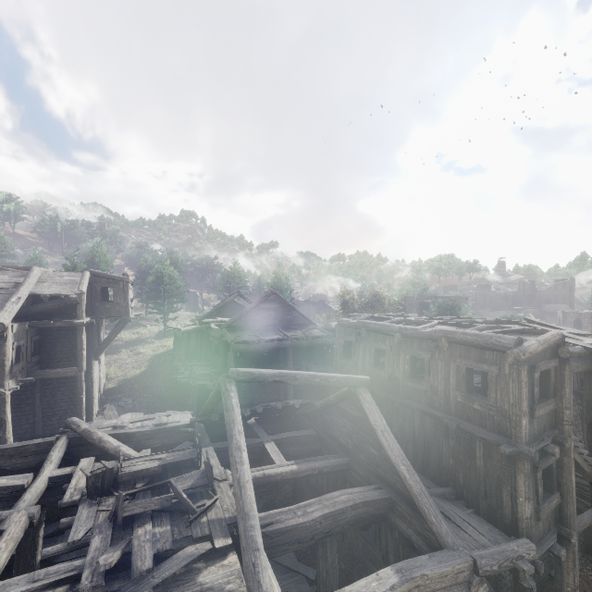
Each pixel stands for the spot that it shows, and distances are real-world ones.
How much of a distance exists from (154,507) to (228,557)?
209 cm

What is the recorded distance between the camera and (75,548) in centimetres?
626

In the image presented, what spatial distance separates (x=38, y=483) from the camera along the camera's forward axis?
8250 mm

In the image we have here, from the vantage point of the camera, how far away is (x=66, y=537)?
10117 millimetres

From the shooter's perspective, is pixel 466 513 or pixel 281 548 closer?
pixel 281 548

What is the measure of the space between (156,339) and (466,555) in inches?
1433

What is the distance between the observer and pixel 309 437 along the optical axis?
12141mm

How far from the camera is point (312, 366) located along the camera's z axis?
79.2 feet

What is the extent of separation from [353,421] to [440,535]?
4101mm

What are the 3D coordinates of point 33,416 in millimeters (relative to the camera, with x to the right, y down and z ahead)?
(-15642, 7200, 17656)

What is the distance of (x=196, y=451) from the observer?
962 cm

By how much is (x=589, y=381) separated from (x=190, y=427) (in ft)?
50.1

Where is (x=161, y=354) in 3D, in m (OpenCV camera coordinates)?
(-14.22, 6.21, 31.28)

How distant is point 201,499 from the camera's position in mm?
7715

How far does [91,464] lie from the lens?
9.01 metres

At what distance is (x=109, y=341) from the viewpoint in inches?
770

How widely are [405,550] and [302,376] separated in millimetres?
5353

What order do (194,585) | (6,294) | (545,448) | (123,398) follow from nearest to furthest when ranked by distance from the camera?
(194,585), (545,448), (6,294), (123,398)

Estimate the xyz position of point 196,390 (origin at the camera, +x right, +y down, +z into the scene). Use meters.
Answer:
(-6.40, 6.11, 19.06)

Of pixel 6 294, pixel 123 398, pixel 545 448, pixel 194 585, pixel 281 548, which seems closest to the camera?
pixel 194 585

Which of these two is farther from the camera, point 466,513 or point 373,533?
point 373,533

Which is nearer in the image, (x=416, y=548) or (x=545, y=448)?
(x=416, y=548)

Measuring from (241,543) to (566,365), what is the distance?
1037 centimetres
